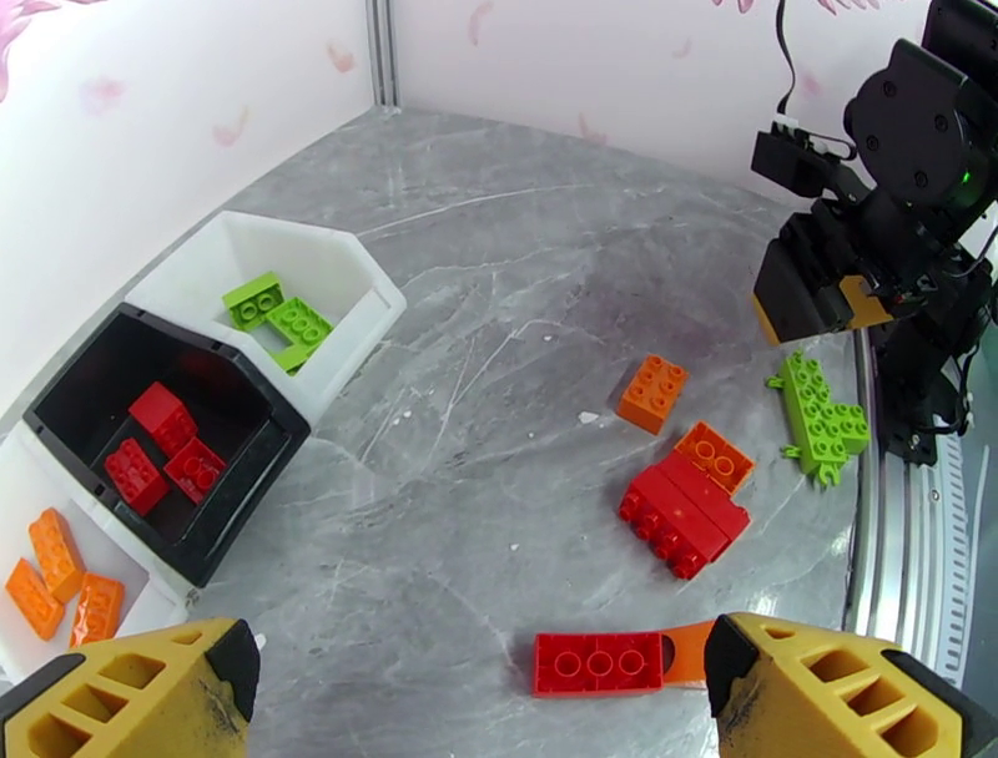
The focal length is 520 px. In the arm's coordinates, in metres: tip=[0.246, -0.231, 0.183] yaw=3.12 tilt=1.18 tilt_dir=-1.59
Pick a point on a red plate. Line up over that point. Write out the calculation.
Red plate: at (596, 661)
Going straight down, the gripper lands at: (492, 718)
Gap right in the picture: about 0.051 m
Gap up in the picture: about 0.026 m
Picture right, in the arm's axes = (cos(yaw), sin(yaw)) = (cos(3.12), sin(3.12)) = (-1.000, 0.022)
Picture up, in the arm's axes = (-sin(yaw), cos(yaw)) = (-0.022, -1.000)
Move = gap right * picture right + gap up * picture up = 0.051 * (-1.000, 0.022) + 0.026 * (-0.022, -1.000) = (-0.052, -0.025) m
Target = tip + move = (0.246, -0.231) + (-0.052, -0.025) = (0.194, -0.256) m
Length of the move = sqrt((-0.052)^2 + (-0.025)^2) = 0.058 m
Lined up before moving (within 0.02 m)? 0.058 >= 0.02, so no
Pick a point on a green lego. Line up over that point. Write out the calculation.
Green lego: at (820, 418)
Going straight down, the gripper lands at: (492, 718)
Gap right in the picture: about 0.238 m
Gap up in the picture: about 0.168 m
Picture right, in the arm's axes = (cos(yaw), sin(yaw)) = (cos(3.12), sin(3.12)) = (-1.000, 0.022)
Picture up, in the arm's axes = (-sin(yaw), cos(yaw)) = (-0.022, -1.000)
Move = gap right * picture right + gap up * picture up = 0.238 * (-1.000, 0.022) + 0.168 * (-0.022, -1.000) = (-0.242, -0.163) m
Target = tip + move = (0.246, -0.231) + (-0.242, -0.163) = (0.004, -0.394) m
Length of the move = sqrt((-0.242)^2 + (-0.163)^2) = 0.292 m
Lined up before moving (within 0.02 m)? 0.292 >= 0.02, so no
